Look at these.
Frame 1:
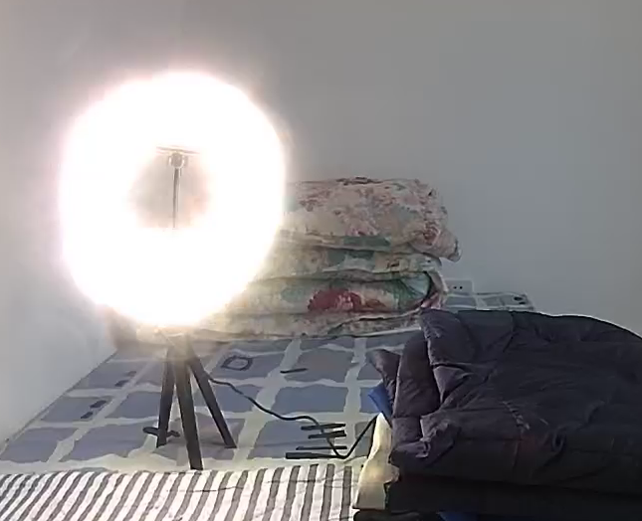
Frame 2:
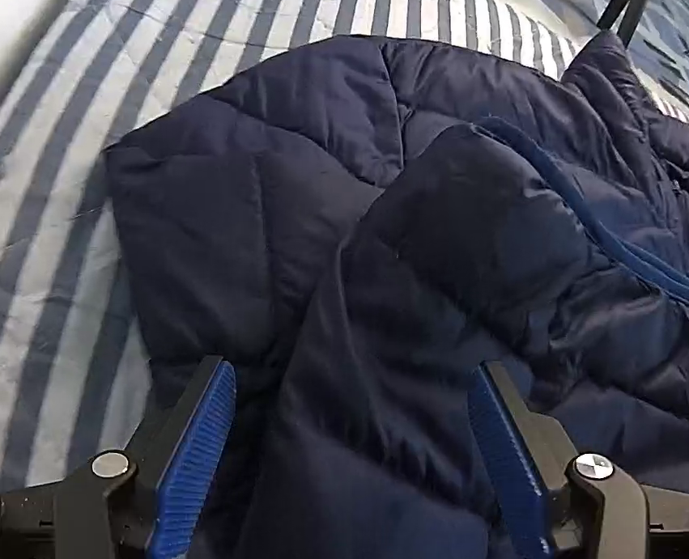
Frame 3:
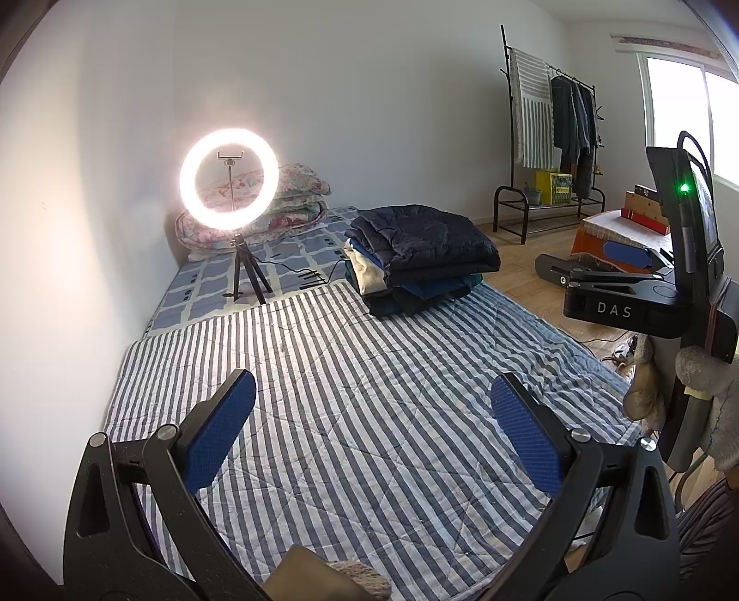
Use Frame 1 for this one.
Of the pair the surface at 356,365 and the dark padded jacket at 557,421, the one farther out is the surface at 356,365.
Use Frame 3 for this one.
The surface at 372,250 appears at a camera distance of 0.62 m.
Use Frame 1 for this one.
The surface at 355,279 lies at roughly 1.39 m from the camera.
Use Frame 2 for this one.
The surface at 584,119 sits 0.26 m from the camera.
